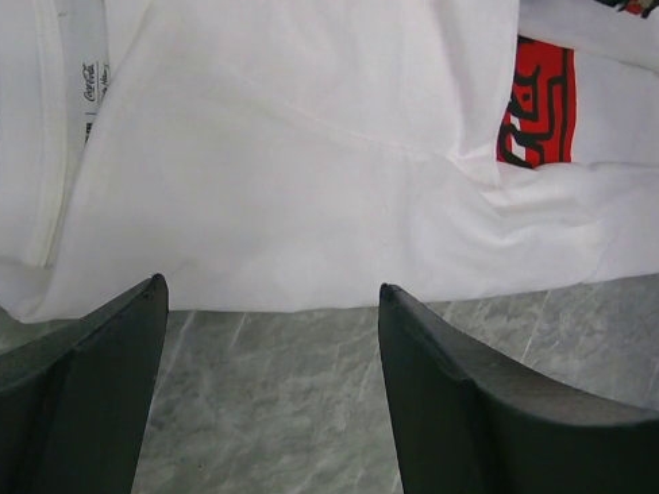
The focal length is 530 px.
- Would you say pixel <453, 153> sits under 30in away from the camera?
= yes
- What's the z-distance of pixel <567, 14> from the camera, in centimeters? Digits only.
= 43.0
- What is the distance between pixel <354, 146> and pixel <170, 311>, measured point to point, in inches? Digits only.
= 5.6
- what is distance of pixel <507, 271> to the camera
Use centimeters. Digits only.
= 40.4
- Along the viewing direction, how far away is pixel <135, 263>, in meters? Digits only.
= 0.248
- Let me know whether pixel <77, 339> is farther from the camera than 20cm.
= no
